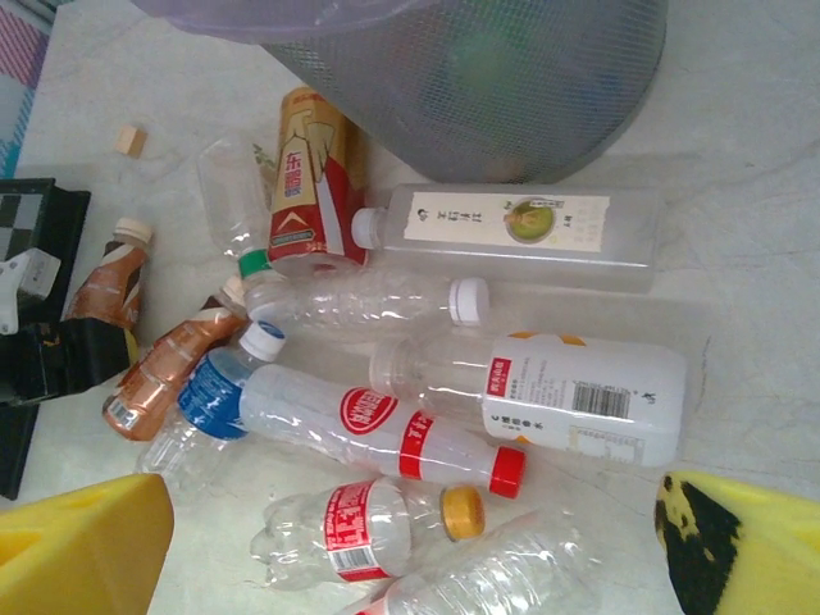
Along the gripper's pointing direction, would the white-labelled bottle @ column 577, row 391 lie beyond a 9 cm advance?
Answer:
yes
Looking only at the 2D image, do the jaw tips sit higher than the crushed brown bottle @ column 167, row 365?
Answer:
no
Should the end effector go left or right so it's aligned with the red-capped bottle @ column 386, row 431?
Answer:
left
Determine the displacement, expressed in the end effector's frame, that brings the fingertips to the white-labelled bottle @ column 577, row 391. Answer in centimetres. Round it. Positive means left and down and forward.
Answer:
(-9, 8, 15)
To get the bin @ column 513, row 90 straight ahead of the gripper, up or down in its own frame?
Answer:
up
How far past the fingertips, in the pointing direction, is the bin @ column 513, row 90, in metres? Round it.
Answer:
0.20
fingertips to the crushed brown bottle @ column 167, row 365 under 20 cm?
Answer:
no
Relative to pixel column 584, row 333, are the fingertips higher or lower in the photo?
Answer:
lower
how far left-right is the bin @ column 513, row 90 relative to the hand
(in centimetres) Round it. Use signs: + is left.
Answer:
-5
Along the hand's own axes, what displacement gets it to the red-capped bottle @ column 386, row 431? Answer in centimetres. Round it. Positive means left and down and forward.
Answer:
(1, 14, 19)
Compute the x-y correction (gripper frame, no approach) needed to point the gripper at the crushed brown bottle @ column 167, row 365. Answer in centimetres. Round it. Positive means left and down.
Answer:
(20, 15)
